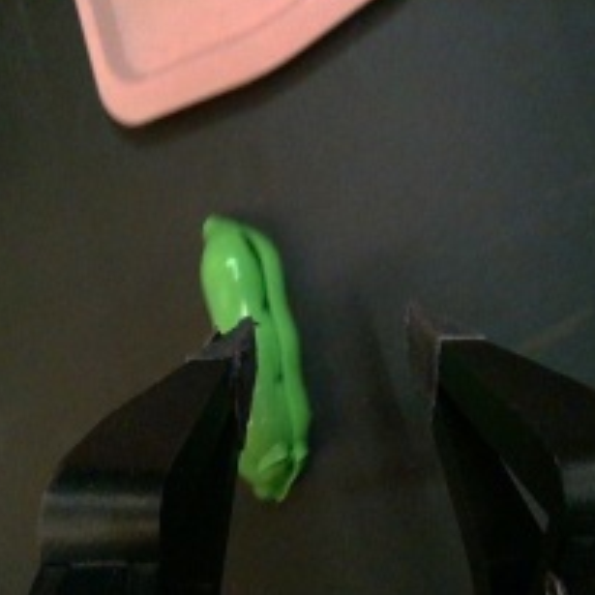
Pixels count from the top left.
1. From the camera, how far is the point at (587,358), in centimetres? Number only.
17.7
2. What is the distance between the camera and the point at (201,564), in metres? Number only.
0.104
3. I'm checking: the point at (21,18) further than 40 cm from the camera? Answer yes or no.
no
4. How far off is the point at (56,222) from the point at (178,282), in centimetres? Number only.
6.8
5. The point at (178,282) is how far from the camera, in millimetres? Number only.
211
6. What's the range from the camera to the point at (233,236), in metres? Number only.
0.180
